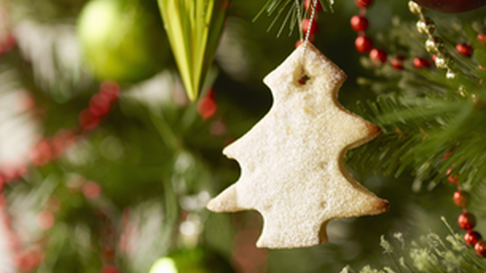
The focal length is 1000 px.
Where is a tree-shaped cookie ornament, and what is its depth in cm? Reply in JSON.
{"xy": [301, 157], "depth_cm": 41.4}
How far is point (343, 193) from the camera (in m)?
0.409
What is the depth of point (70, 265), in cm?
70.1
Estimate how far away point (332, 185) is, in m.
0.411
